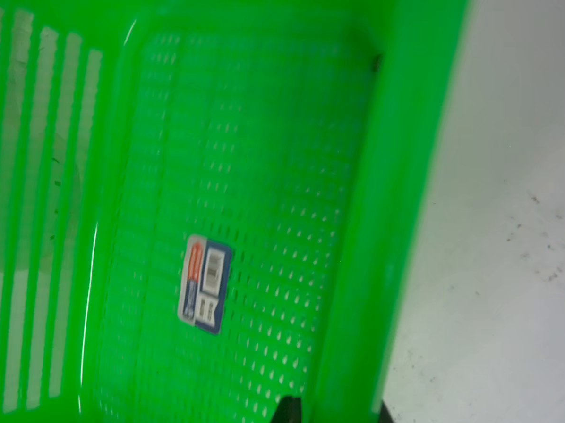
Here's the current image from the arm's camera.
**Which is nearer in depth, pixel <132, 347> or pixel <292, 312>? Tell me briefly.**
Of pixel <132, 347> and pixel <292, 312>, the one in front from the camera's view is pixel <292, 312>.

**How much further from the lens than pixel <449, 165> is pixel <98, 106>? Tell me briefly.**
In this image, pixel <98, 106> is behind pixel <449, 165> by roughly 7.6 centimetres.

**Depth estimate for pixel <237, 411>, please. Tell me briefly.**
From the viewpoint of this photo, pixel <237, 411> is 17.2 centimetres away.

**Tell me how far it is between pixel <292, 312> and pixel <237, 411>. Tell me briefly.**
The segment joining pixel <292, 312> and pixel <237, 411> has a length of 6.3 centimetres.

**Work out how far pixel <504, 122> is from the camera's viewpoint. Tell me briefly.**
The distance from the camera to pixel <504, 122> is 13.1 centimetres.

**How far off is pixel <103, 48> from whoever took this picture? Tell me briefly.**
From the viewpoint of this photo, pixel <103, 48> is 21.4 centimetres away.

